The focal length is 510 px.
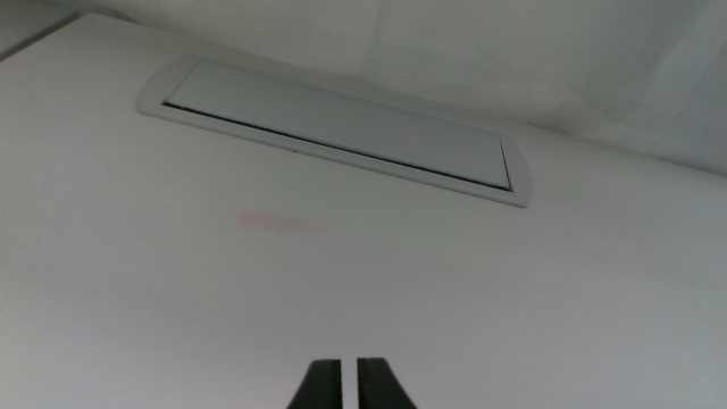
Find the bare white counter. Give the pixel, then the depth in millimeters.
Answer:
[170,307], 274 millimeters

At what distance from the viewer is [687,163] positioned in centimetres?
55.9

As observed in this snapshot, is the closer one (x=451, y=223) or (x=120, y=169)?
(x=120, y=169)

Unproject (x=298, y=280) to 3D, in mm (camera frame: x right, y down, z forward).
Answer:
(-38, 45, 306)

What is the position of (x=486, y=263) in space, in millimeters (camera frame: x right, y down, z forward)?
(86, 40, 354)

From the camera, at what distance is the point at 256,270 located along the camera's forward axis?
0.998 ft

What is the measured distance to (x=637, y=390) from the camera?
29.9 cm

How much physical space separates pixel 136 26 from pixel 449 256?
0.386 metres

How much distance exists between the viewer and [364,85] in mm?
529

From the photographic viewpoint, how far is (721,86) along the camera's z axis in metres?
0.507

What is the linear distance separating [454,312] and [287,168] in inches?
6.36

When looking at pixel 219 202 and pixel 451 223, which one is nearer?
pixel 219 202

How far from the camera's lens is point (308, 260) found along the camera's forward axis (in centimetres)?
31.9

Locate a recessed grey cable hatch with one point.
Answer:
[341, 128]

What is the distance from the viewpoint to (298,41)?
0.515m

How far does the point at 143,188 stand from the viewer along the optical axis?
0.334 meters

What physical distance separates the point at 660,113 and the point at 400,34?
279 millimetres

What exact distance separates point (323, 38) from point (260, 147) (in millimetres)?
172

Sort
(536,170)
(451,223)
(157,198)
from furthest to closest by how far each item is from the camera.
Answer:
(536,170) > (451,223) > (157,198)
